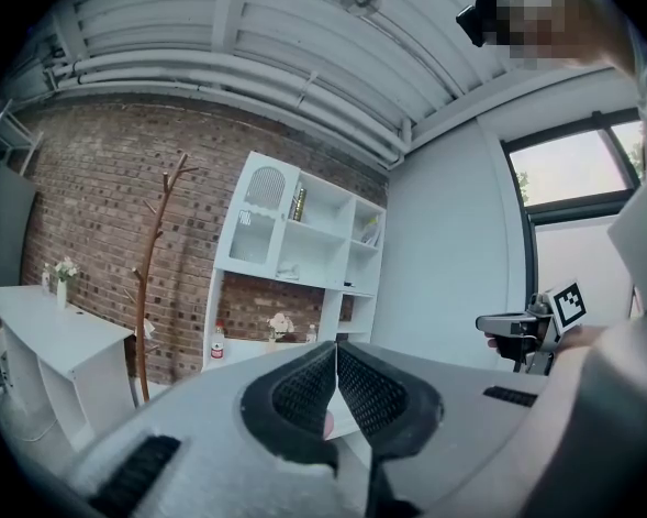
The photo places point [414, 255] at a depth of 1.25 m.
The z-distance from the camera to point [303, 297] is 1.21 m.
From where the picture was taken, point [358, 202] is about 1.13 m away.
